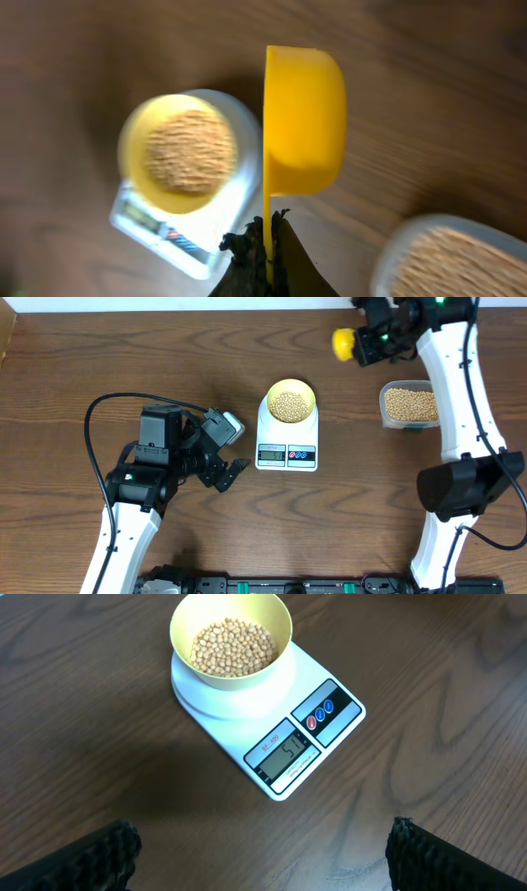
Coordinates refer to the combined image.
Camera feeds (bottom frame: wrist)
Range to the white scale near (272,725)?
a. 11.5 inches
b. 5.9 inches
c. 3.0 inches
a
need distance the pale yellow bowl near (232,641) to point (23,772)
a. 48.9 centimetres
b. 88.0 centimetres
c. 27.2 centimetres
c
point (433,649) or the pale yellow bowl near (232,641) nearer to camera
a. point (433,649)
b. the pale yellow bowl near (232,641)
b
